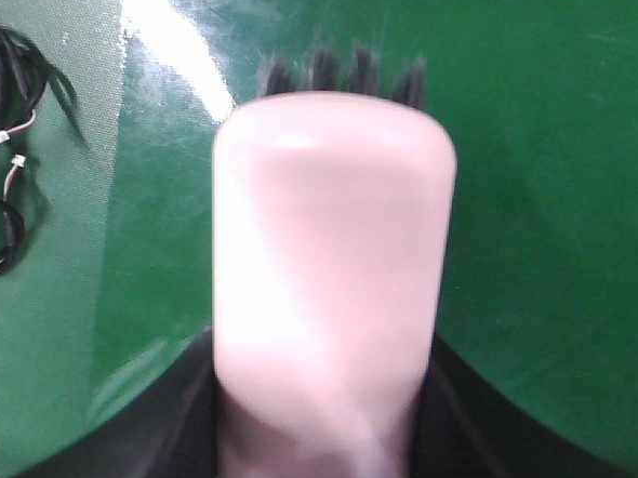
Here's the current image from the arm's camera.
* **camera-to-point (625, 322) distance:** 25 centimetres
* **estimated depth of point (531, 409):** 26 centimetres
* **measured distance point (625, 322) to point (439, 78):** 14 centimetres
* **point (497, 293) vs point (222, 324) farther:** point (497, 293)
